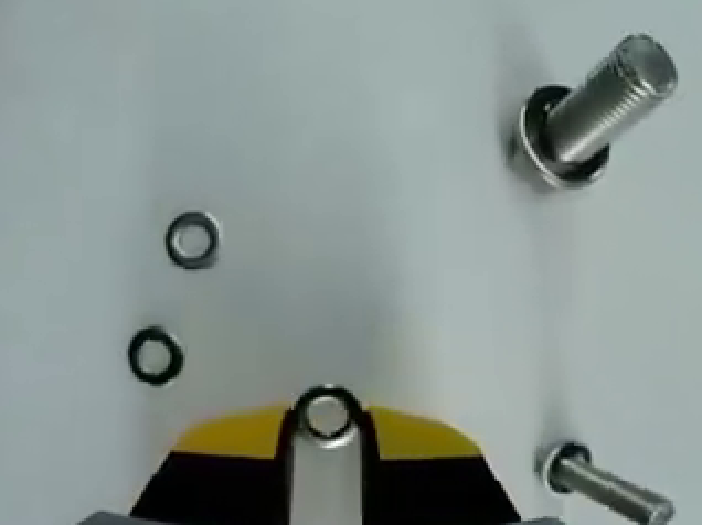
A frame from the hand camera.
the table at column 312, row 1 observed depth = 6.3 in
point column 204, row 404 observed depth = 5.5 in
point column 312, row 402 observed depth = 5.2 in
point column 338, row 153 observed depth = 6.0 in
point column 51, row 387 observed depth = 5.4 in
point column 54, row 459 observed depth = 5.2 in
